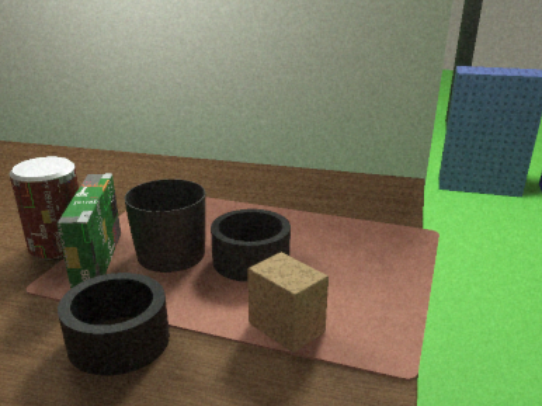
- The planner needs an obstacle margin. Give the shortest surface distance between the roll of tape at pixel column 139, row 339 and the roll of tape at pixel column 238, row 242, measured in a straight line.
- 4.0 inches.
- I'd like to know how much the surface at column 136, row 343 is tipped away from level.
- 90 degrees.
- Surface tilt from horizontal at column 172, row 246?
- 85 degrees.
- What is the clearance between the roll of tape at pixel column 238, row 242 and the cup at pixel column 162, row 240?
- 0.3 inches.
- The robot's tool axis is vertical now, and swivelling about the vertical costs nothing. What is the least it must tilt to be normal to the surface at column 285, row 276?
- 0 degrees.
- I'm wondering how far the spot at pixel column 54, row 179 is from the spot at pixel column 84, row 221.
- 3.5 inches.
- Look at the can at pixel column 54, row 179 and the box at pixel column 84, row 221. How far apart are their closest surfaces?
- 0.2 inches.
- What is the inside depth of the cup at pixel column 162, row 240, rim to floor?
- 3.1 inches.
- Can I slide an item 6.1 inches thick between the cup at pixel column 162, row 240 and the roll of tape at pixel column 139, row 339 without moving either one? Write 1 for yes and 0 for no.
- 0
